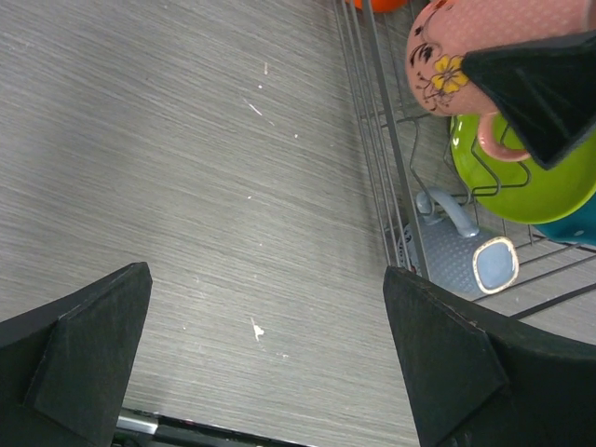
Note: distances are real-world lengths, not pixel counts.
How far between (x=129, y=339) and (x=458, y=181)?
1.291ft

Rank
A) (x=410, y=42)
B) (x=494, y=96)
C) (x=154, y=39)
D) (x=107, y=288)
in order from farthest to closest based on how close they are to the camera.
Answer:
(x=154, y=39) → (x=410, y=42) → (x=494, y=96) → (x=107, y=288)

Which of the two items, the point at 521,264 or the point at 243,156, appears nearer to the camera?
the point at 243,156

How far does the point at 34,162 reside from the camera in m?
0.316

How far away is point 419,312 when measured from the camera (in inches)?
4.61

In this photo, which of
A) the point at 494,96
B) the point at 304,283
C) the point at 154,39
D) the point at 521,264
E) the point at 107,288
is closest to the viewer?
the point at 107,288

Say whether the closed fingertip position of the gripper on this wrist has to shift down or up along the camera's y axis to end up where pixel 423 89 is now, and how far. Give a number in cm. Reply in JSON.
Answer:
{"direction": "up", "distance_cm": 11.0}

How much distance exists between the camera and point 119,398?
4.68 inches

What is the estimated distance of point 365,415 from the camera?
42.4cm

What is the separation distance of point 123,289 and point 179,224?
0.790 feet

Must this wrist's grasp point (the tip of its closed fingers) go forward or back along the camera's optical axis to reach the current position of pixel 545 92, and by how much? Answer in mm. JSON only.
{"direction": "forward", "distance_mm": 59}

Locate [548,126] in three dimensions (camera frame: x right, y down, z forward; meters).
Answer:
(0.127, -0.050, 0.212)

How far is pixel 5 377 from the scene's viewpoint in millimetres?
66

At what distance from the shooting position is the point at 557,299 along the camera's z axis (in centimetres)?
38.8

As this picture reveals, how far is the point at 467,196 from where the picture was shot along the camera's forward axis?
1.444 ft

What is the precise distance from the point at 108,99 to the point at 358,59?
0.236 meters

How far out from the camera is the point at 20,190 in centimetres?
31.4

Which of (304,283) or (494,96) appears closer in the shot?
(494,96)

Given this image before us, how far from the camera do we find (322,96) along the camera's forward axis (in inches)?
15.23

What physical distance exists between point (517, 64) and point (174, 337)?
1.073ft

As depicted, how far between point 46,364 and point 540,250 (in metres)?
0.517

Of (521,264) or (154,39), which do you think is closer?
(154,39)

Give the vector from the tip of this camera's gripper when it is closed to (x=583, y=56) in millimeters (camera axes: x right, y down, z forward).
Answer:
(138, -93, 36)

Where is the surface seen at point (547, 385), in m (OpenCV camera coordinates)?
(0.039, 0.025, 0.065)

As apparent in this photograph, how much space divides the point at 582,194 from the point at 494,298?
0.171 meters

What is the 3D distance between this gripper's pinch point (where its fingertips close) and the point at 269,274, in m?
0.236

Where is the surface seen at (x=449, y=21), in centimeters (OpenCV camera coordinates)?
(9.3, -12.4, 25.2)
